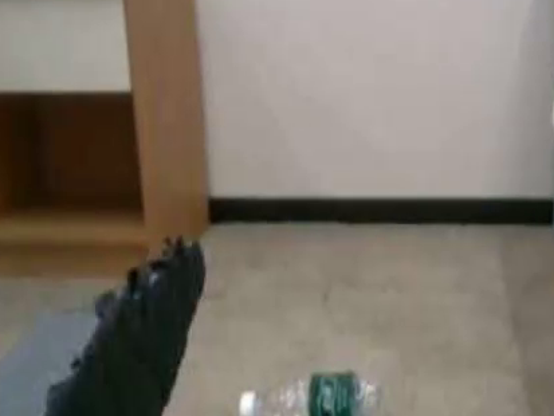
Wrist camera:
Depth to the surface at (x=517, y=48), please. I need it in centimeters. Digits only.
143.2
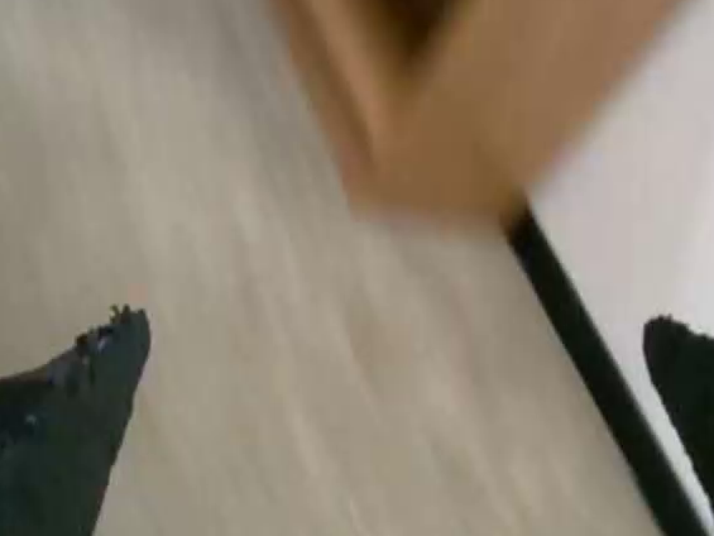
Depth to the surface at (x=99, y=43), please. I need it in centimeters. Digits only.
57.6
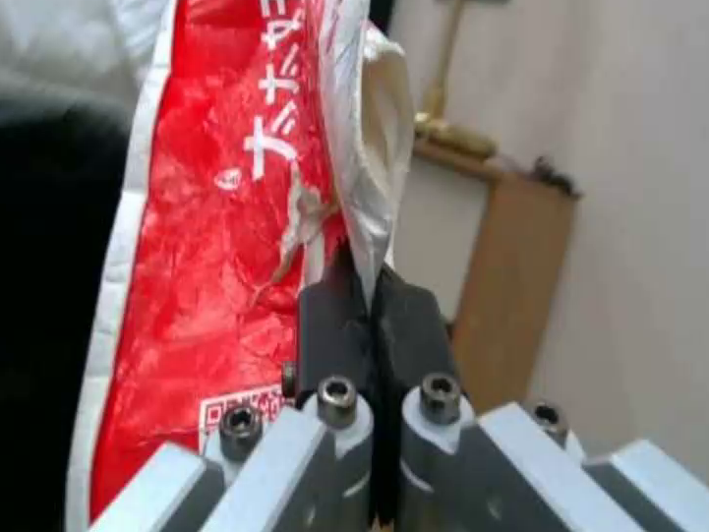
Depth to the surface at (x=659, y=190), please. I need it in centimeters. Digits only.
81.9
